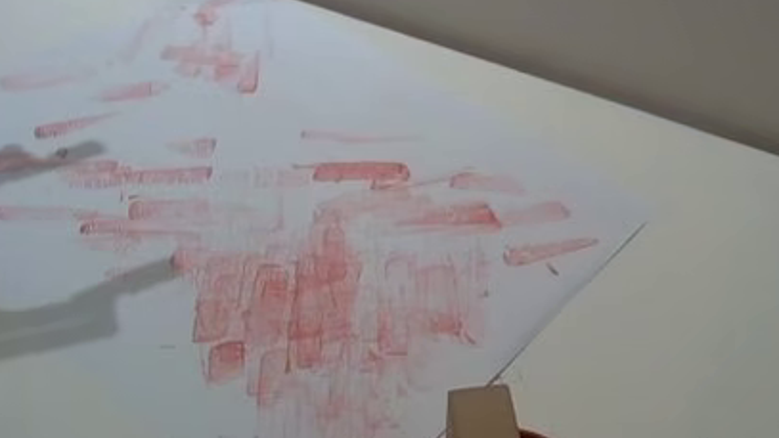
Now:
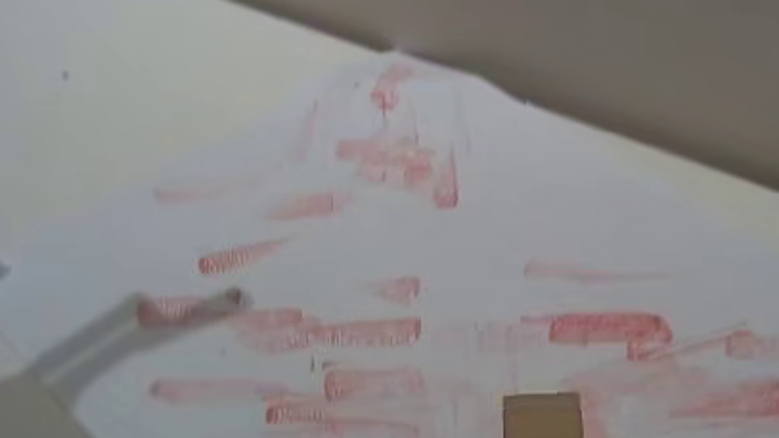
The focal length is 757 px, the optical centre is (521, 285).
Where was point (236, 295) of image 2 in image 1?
[64, 152]
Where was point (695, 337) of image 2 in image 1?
[427, 177]
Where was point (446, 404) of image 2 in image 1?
[223, 219]
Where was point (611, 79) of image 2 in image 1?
[396, 1]
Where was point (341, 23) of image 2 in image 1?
out of view
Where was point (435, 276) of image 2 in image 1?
[228, 138]
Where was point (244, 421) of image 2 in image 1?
[62, 232]
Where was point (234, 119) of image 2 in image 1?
[76, 31]
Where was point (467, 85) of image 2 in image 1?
[277, 7]
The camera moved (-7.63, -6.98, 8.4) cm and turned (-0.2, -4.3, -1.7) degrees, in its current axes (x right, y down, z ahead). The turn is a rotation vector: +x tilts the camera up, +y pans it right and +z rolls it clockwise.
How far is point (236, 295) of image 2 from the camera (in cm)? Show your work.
Match in image 1: (64, 152)
Lens distortion: small
Without the rotation = (64, 152) rotated by (0.2, 4.3, 1.7) degrees = (142, 143)
Disparity in y = 143 - 295 = -152 px
Pixels from centre = 143 - 285 = -142 px
Depth = (focal length · move down - pixels from centre · move ahead) / disparity = (757 · (-6.98) - (-142) · 8.4) / (-152) = (-5283.86 - (-1192.8)) / (-152) = -4091.06 / (-152) = 26.9 cm
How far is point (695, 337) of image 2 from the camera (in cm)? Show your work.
Match in image 1: (427, 177)
Lens distortion: small
Without the rotation = (427, 177) rotated by (0.2, 4.3, 1.7) degrees = (487, 173)
Disparity in x = 487 - 695 = -208 px
Pixels from centre = 487 - 521 = -34 px
Depth = (focal length · move right - pixels from centre · move ahead) / disparity = (757 · (-7.63) - (-34) · 8.4) / (-208) = (-5775.91 - (-285.6)) / (-208) = -5490.31 / (-208) = 26.4 cm
